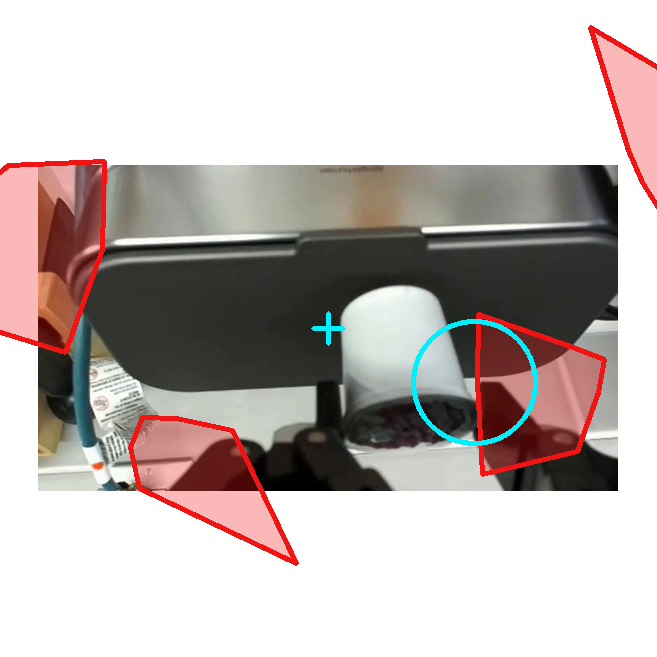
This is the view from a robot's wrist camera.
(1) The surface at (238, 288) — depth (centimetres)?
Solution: 20.6cm
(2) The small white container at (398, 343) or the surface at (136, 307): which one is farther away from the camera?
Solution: the surface at (136, 307)
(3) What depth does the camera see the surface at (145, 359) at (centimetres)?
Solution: 24.6cm
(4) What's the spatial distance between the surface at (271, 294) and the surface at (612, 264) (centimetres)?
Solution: 14.0cm
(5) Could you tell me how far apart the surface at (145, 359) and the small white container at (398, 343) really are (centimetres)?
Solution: 14.3cm
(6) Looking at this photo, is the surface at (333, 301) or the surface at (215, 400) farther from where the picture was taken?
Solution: the surface at (215, 400)
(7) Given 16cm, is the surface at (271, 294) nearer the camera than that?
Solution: no
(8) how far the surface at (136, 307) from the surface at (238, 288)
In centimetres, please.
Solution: 4.5cm
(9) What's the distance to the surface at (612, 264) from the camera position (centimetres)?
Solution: 20.9cm
